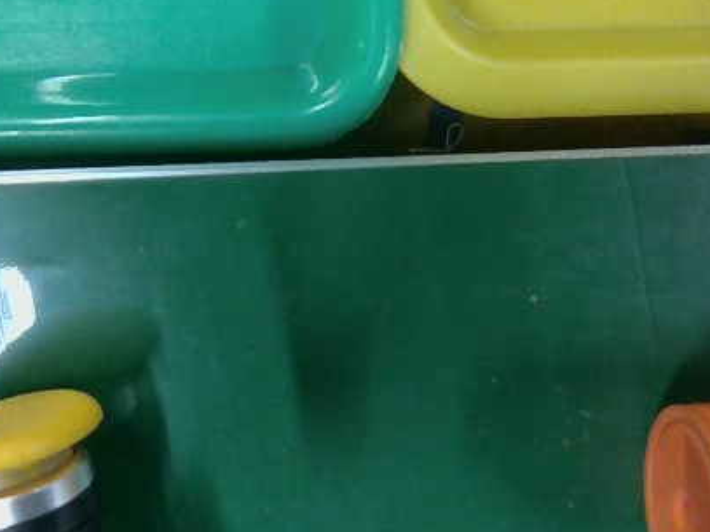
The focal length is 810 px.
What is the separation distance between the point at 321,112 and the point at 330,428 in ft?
0.262

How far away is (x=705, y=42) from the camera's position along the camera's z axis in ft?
0.737

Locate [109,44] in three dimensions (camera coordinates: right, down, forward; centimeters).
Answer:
(-6.9, -6.3, 22.9)

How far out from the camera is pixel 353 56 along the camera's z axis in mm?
209

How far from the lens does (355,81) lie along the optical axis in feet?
0.680

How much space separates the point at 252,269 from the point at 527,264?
61mm

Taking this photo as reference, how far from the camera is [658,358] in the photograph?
0.612ft

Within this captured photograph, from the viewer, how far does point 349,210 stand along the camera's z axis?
17.8 centimetres

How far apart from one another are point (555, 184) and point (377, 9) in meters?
0.066

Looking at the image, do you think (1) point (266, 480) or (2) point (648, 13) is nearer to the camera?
(1) point (266, 480)

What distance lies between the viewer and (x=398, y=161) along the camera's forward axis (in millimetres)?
178

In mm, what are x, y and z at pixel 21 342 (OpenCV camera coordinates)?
(-75, 17, 182)

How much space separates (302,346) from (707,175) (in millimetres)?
97

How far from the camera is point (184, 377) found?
0.185m

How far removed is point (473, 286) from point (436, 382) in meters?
0.024

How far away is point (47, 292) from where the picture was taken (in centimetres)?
18.0

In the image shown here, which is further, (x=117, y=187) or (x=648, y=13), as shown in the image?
(x=648, y=13)

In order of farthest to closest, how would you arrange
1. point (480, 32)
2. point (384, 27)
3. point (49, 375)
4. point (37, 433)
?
point (480, 32) → point (384, 27) → point (49, 375) → point (37, 433)

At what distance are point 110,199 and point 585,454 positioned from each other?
0.123 metres

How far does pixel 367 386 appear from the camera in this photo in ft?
0.611

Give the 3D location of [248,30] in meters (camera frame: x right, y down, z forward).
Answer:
(-0.030, -0.066, 0.229)

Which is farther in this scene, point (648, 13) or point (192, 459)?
point (648, 13)

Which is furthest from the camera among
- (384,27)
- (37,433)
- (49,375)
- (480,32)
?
(480,32)
